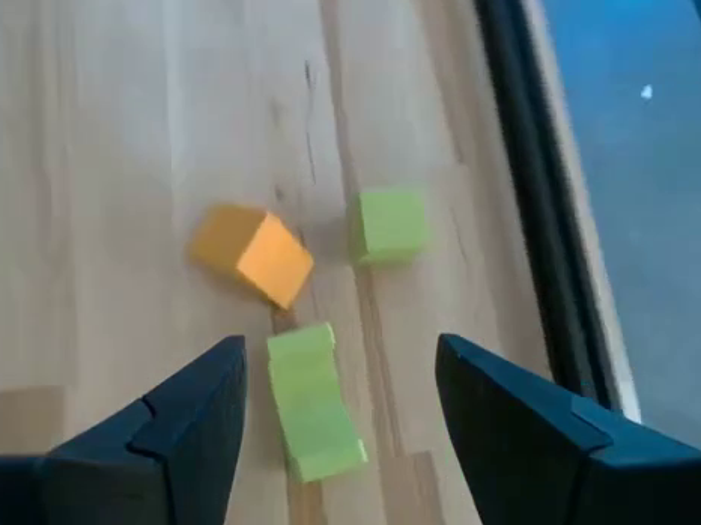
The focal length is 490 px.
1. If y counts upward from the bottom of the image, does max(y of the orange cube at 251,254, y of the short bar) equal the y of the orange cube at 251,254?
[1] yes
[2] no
1
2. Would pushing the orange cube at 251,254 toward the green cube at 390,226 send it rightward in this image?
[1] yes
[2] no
1
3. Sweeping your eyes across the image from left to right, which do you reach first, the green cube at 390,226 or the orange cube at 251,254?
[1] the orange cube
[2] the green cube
1
